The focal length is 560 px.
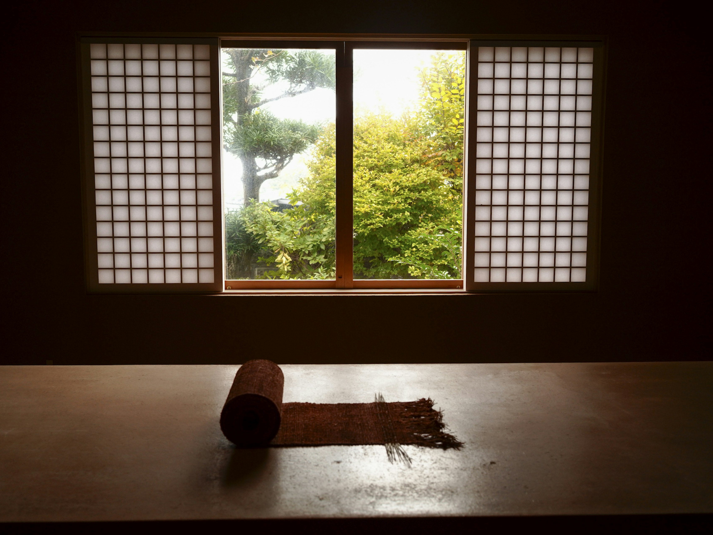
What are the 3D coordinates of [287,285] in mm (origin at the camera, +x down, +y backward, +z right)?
(116, -3724, -461)

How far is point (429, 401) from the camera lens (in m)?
1.67

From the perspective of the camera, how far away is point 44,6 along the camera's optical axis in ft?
11.0

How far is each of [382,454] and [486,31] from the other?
2973mm

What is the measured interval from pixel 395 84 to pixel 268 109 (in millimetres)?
1412

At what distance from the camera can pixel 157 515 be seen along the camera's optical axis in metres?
1.08

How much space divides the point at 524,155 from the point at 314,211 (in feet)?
5.91

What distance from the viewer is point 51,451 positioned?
135 cm

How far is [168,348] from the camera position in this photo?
357 centimetres

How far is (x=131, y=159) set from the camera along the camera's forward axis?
3.57m

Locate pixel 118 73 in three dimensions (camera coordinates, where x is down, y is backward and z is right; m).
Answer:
(-1.21, -3.50, -1.49)

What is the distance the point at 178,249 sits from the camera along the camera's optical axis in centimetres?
365

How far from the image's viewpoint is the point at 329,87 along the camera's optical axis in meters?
4.12

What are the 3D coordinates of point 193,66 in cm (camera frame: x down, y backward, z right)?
(-126, -352, -102)

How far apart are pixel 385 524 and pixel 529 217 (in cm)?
299

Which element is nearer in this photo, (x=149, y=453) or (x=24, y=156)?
(x=149, y=453)

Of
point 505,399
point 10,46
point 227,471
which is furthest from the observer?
point 10,46

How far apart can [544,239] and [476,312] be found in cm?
68

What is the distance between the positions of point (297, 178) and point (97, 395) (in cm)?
301

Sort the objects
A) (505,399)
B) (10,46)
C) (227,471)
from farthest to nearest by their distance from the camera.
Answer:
1. (10,46)
2. (505,399)
3. (227,471)

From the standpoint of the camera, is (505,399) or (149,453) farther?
(505,399)

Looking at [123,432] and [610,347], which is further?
[610,347]

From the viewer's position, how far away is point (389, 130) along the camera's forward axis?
5.62m
